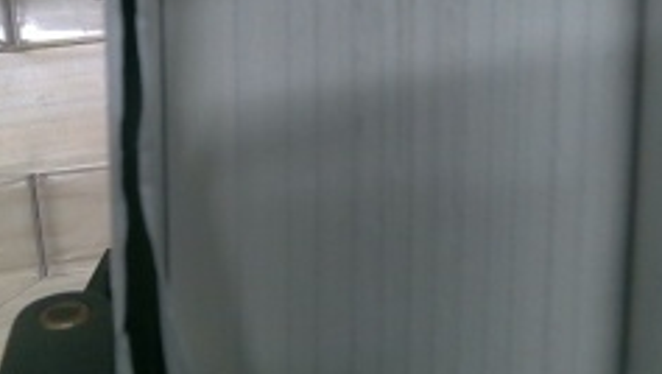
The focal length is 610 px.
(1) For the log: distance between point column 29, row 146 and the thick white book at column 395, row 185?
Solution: 23.6 centimetres.
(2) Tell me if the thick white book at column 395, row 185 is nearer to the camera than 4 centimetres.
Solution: No.
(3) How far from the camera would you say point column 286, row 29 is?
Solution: 5.6 centimetres.
